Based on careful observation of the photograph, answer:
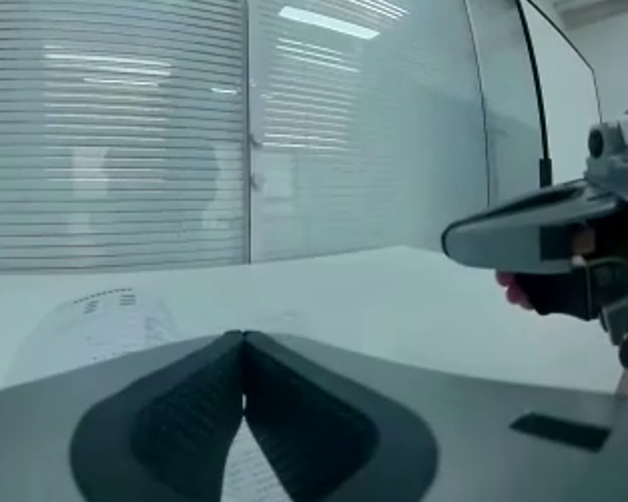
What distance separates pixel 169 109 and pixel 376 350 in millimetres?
570

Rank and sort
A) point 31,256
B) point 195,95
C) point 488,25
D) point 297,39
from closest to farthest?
point 31,256 → point 195,95 → point 297,39 → point 488,25

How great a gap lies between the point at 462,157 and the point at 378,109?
0.485m

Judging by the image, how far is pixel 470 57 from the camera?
113.1 centimetres

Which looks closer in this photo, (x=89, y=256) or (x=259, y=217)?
(x=89, y=256)

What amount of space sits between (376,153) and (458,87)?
0.578m

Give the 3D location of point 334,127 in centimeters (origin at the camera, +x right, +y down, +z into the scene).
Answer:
(6.3, -32.2, 76.7)

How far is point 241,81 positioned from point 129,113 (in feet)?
0.880

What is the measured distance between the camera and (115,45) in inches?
16.99

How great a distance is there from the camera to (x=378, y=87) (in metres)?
0.837

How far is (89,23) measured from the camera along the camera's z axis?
1.270 feet

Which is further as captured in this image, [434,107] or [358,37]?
[434,107]

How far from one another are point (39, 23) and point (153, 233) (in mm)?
520

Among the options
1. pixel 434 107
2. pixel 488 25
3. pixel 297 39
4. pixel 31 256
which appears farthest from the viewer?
pixel 488 25

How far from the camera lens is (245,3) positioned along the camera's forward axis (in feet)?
1.848

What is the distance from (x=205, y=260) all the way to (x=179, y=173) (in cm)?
19.8

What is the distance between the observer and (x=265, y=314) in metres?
0.419

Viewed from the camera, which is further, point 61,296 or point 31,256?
point 31,256

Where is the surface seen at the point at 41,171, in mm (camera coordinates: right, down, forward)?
(-510, -129, 410)

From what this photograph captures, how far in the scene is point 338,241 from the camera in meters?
0.834

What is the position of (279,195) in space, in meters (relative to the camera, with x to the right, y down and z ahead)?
(-0.078, -0.129, 0.708)

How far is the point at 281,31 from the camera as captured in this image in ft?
2.073

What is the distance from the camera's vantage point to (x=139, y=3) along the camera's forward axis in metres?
0.434
